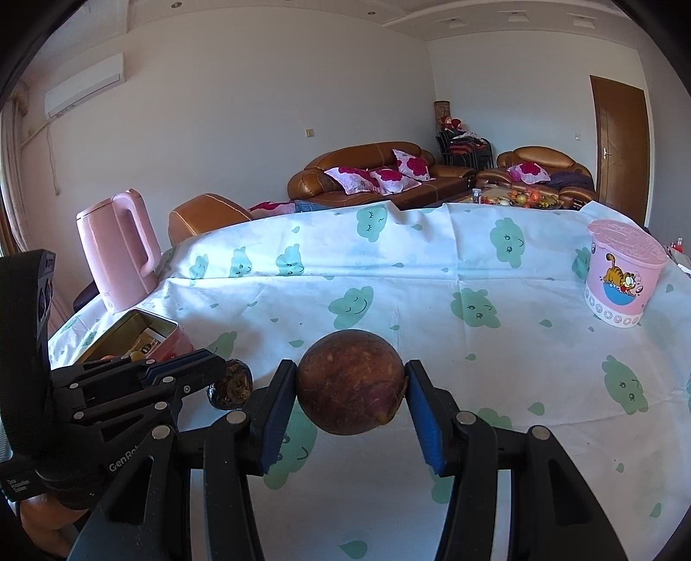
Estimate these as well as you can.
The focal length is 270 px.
> What's the range from the camera to the round brown fruit located at 351,381 in cm?
9.9 centimetres.
> Work out whether the point at 417,340 or the point at 534,241 is the more distant one.
The point at 534,241.
> Check: the point at 458,164 nearer than 750 centimetres to camera?
Yes.
> Estimate how far from the lens the point at 570,349 is. Give it in cm.
16.5 centimetres.
> Now find how far the round brown fruit located at 351,381 is from the point at 570,349. Give it in cm.
20.1 centimetres.
> Estimate the distance between the camera and the point at 492,257. Give it in cm.
27.3 centimetres.
> Taking 10 centimetres as the threshold, is the point at 153,356 beyond it from the camera?
Yes.
> Quick one: depth of the point at 445,133 in cm?
307.8 centimetres.
